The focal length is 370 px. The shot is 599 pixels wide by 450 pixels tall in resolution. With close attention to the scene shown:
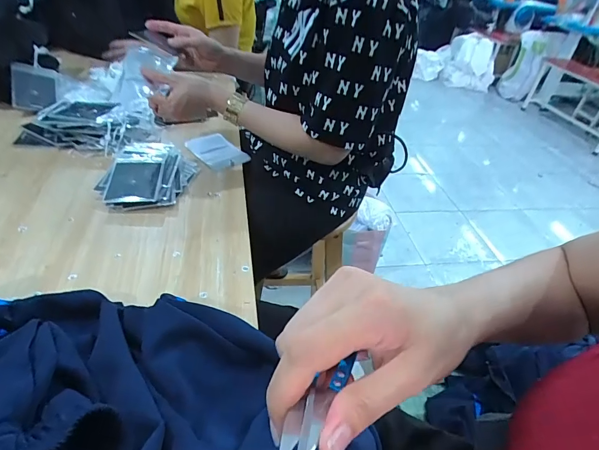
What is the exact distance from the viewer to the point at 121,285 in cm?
51.5

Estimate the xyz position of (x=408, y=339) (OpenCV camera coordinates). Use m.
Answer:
(0.052, 0.054, 0.179)

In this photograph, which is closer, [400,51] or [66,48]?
[400,51]

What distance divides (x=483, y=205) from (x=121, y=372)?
218.3cm

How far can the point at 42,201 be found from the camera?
62.5 cm

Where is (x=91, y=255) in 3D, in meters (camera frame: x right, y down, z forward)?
(-0.306, 0.044, 0.550)

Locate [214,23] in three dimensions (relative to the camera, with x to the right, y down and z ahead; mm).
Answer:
(-269, -635, 1184)

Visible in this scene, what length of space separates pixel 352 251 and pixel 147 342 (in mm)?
1191

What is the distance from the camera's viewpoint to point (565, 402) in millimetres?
184

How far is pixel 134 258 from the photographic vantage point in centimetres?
55.4

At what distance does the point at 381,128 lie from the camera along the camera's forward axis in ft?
2.18

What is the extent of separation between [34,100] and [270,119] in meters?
0.63

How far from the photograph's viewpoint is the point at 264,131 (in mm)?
645

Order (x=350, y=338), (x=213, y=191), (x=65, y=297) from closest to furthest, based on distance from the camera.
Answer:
(x=350, y=338), (x=65, y=297), (x=213, y=191)

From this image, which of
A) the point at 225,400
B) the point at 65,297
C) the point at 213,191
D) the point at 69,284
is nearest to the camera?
the point at 225,400

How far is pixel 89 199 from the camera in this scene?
65.1 cm

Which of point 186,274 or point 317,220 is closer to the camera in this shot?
point 186,274

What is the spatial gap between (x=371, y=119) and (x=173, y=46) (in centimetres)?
42.5

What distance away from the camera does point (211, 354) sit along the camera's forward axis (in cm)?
40.5

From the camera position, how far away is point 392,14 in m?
0.52

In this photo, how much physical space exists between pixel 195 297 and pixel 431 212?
1.75m

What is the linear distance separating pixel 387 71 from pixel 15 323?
1.878 feet
